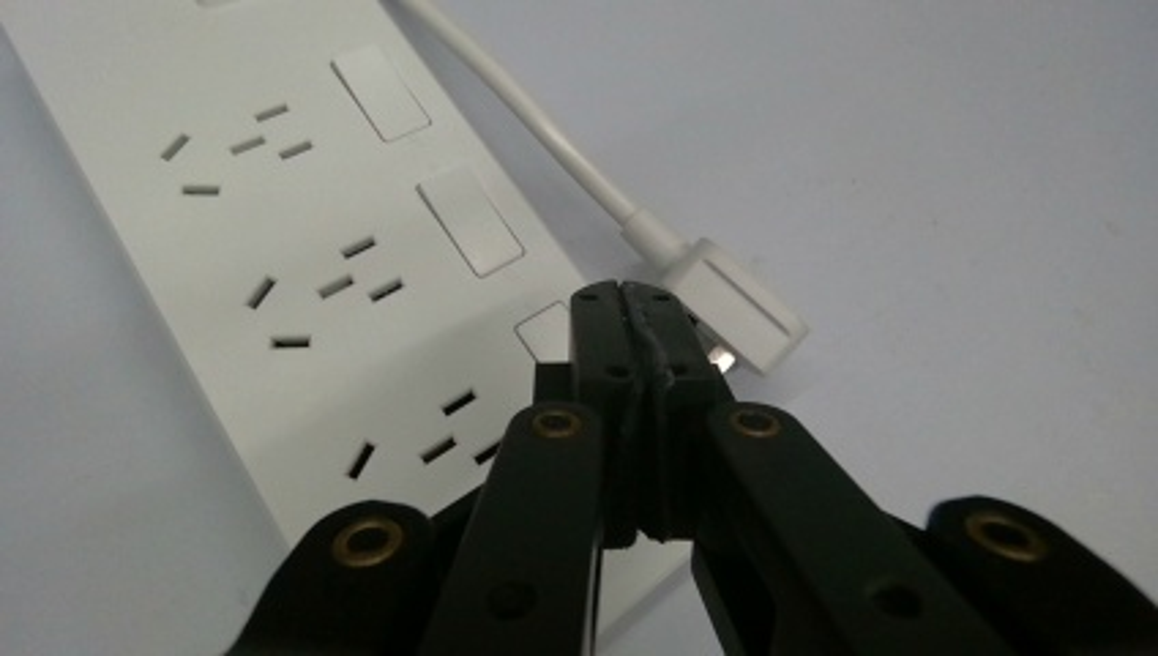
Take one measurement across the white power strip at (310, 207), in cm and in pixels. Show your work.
Physical size: about 8.3 cm
Edge pixels: (153, 295), (463, 123)
Apparent size = sqrt((463 - 153)^2 + (295 - 123)^2) = 355 px
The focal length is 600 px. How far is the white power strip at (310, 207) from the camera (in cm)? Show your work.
Depth = focal length * physical size / apparent size = 600 * 8.3 / 355 = 14.0 cm
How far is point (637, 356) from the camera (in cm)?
8.7
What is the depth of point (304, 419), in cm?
12.3
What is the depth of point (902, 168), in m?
0.21
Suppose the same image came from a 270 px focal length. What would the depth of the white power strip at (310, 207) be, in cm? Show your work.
Depth = focal length * physical size / apparent size = 270 * 8.3 / 355 = 6.3 cm
